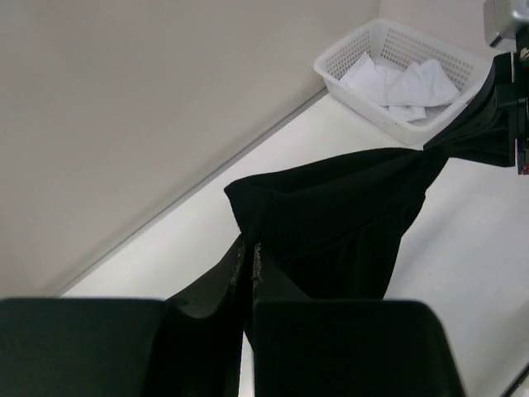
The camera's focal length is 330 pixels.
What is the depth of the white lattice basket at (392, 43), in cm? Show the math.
Real size ~ 26.8 cm
Edge pixels: (368, 119), (425, 34)
Size in pixels = sqrt((425 - 368)**2 + (119 - 34)**2) = 102 px
Depth = focal length * real size / size in pixels = 330 * 26.8 / 102 = 86.7 cm
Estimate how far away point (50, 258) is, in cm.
67.6
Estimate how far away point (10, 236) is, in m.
0.584
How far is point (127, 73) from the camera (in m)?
0.536
